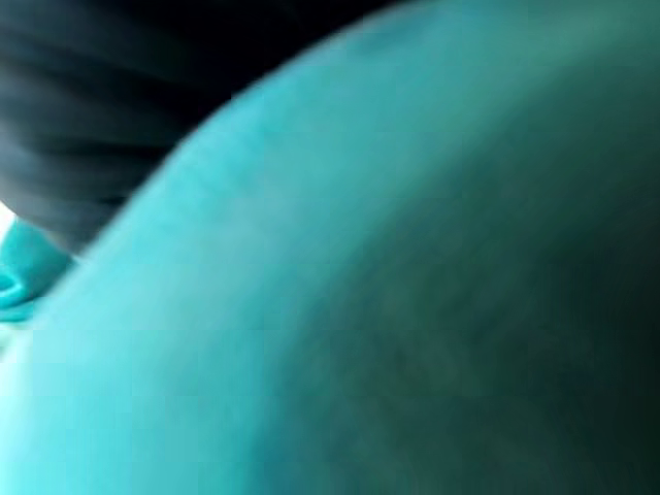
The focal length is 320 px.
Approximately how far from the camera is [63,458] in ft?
0.219

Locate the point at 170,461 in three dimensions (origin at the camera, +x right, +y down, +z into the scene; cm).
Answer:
(-2.7, 3.8, 6.2)

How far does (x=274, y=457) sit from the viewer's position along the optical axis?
0.136 ft

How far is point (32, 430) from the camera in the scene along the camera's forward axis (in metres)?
0.072

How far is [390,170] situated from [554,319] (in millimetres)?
23

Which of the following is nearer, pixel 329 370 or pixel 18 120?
pixel 329 370

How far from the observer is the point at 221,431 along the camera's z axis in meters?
0.044

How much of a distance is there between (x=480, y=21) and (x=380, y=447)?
5.3 centimetres

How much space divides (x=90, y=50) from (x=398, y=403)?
67 millimetres

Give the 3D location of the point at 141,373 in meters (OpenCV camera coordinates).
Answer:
(-0.026, 0.016, 0.048)

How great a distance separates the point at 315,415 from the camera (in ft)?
0.138

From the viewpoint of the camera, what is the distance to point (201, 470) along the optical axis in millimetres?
60

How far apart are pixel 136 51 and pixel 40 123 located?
2.9cm

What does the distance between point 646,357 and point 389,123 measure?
0.036m

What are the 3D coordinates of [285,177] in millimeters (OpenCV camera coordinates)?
(-4, -11, 43)

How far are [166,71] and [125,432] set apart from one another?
56 mm

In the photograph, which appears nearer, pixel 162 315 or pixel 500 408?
pixel 500 408

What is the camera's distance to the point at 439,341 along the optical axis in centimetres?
3.3

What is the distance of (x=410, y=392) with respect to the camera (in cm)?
3.2

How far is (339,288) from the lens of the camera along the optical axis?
0.121 feet

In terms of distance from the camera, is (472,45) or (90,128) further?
(90,128)
